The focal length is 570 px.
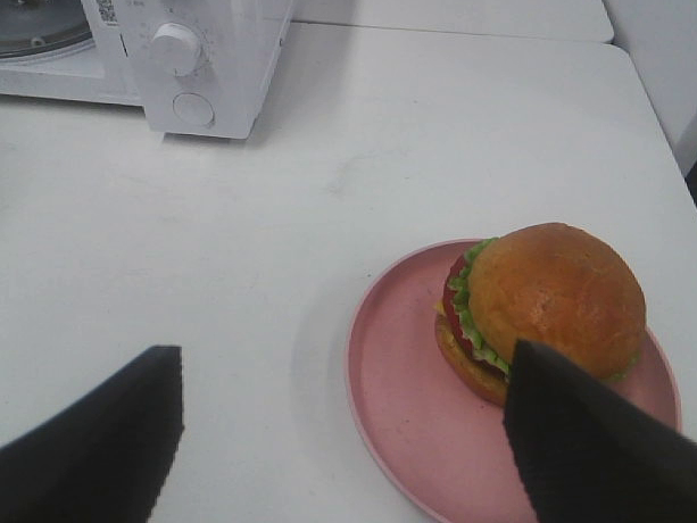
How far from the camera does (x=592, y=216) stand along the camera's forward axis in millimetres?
494

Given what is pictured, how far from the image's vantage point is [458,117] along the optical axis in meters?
0.58

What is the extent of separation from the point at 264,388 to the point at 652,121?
477mm

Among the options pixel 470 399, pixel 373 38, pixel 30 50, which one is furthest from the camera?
pixel 373 38

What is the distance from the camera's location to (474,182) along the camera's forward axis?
0.52 metres

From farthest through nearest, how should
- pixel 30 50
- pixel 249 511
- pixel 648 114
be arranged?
pixel 648 114 → pixel 30 50 → pixel 249 511

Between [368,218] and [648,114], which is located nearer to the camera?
[368,218]

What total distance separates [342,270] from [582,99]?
34.8 centimetres

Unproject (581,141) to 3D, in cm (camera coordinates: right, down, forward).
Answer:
(22.9, -11.8, 55.9)

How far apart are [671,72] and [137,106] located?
21.15 inches

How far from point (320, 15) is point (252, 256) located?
1.285 ft

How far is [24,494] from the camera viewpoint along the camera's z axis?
6.7 centimetres

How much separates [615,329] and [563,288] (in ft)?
0.11

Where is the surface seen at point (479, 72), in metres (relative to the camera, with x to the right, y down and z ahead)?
(0.147, -0.213, 0.632)

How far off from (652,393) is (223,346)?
28.3cm

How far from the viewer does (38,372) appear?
385 millimetres

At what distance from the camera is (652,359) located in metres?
0.38

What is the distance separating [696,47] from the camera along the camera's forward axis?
52.3 cm

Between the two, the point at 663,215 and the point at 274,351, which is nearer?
the point at 274,351

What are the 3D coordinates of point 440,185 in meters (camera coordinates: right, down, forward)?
(0.084, -0.069, 0.512)

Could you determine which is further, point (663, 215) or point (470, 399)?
point (663, 215)

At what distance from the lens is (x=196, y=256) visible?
1.481 ft

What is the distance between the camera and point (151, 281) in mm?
434
